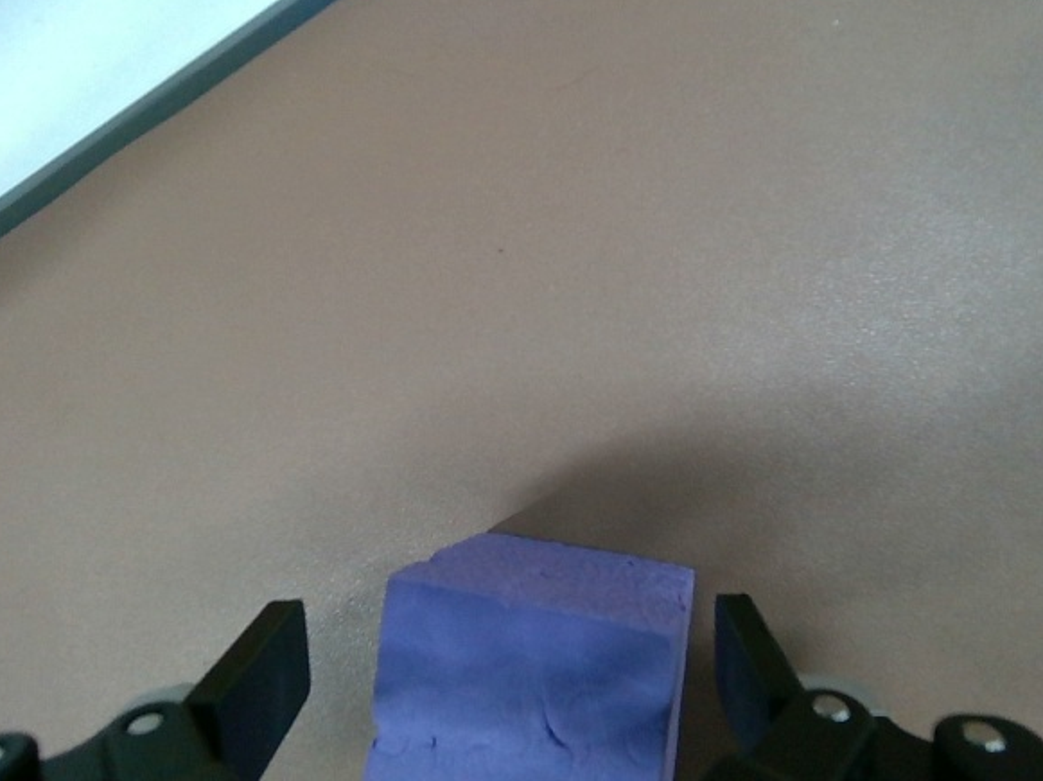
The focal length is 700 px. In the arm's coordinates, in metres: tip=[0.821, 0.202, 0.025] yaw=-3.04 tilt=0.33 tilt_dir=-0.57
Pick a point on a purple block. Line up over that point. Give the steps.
Purple block: at (528, 675)
Where the gripper would land: (513, 605)
Offset right in the image ≈ 0.013 m
Offset up in the image ≈ -0.005 m
Image right, in the arm's axes = (cos(yaw), sin(yaw)) = (cos(-3.04), sin(-3.04)) = (-0.995, -0.101)
Image up, in the arm's axes = (-sin(yaw), cos(yaw)) = (0.101, -0.995)
Move = offset right * image right + offset up * image up = 0.013 * (-0.995, -0.101) + (-0.005) * (0.101, -0.995) = (-0.013, 0.004) m
Goal = tip + move = (0.821, 0.202) + (-0.013, 0.004) = (0.808, 0.206) m
Distance to move = sqrt((-0.013)^2 + 0.004^2) = 0.014 m
Lined up already (within 0.02 m)? 0.014 < 0.02, so yes
